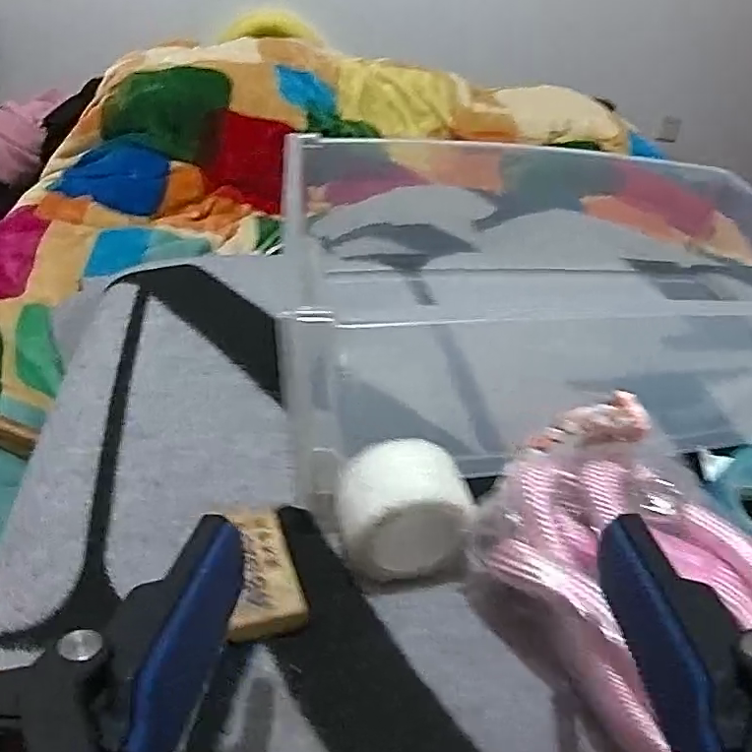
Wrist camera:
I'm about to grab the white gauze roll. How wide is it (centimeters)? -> Approximately 3.9 cm.
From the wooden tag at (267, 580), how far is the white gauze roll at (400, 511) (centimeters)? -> Best guess: 4.4 cm.
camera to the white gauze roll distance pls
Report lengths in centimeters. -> About 16.0 cm from the camera.
